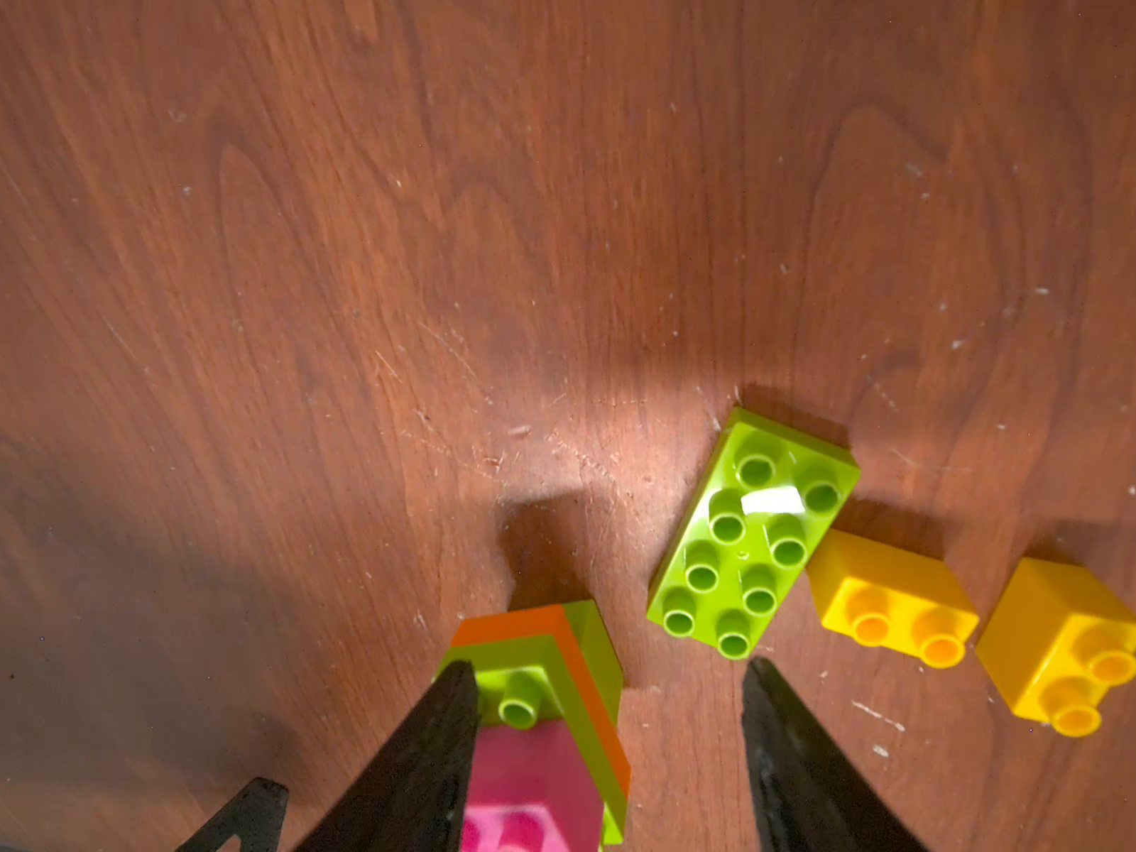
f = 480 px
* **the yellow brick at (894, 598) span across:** 2.5 cm
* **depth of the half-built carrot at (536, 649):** 11.9 cm
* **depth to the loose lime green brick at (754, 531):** 11.9 cm
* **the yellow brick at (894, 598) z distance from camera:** 11.2 cm
